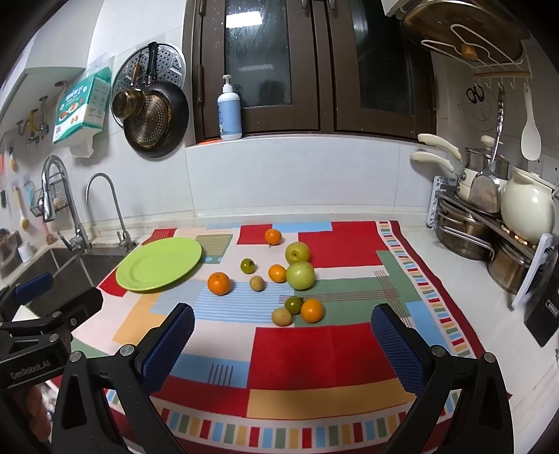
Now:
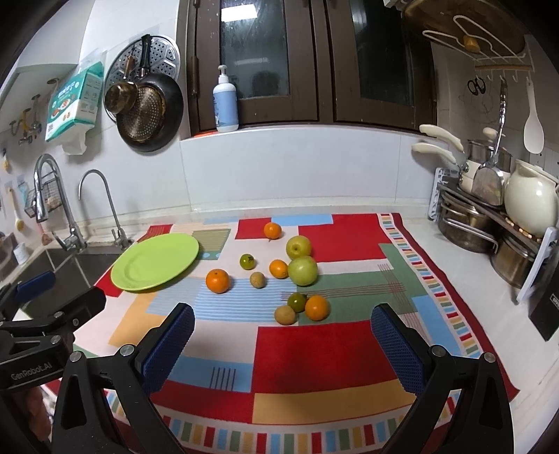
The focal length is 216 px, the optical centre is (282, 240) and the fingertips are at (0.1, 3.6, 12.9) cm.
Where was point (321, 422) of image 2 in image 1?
[313, 418]
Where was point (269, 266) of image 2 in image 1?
[269, 270]
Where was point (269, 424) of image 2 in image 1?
[262, 418]
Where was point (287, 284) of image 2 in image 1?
[285, 288]
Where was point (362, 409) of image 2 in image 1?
[352, 407]
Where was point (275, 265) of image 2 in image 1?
[274, 269]
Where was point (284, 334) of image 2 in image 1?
[281, 335]
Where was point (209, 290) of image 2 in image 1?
[210, 292]
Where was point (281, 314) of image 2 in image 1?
[278, 316]
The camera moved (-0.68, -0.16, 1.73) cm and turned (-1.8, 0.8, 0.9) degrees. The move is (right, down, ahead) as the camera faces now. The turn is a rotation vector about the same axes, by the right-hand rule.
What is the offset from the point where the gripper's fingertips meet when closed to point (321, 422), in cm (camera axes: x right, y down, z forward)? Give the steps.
In image 1: (313, 418)
Lens distortion: too large to triangulate
Depth by eye ≈ 16.0 cm
Right of the camera ≈ 4.0 cm
Down from the camera ≈ 18.9 cm
From the fingertips = (right, down, depth) - fingertips = (4.0, 18.9, 16.0) - (0.1, 3.6, 12.9) = (3.9, 15.3, 3.1) cm
Between the fingers? no
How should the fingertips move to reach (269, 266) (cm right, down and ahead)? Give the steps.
In image 1: (269, 270)
Lens distortion: small
With the camera's turn undone = (269, 270) rotated by (1.8, -0.8, -0.9) degrees = (266, 263)
Disparity in x = 266 - 269 = -3 px, too small to triangulate
Depth by eye ≈ 38.1 cm
Right of the camera = (x - centre x) * depth / focal length = (269 - 282) * 38.1 / 216 = -2.3 cm
Down from the camera = (y - centre y) * depth / focal length = (266 - 240) * 38.1 / 216 = 4.6 cm
From the fingertips = (right, down, depth) - fingertips = (-2.3, 4.6, 38.1) - (0.1, 3.6, 12.9) = (-2.4, 1.0, 25.2) cm
Between the fingers? no
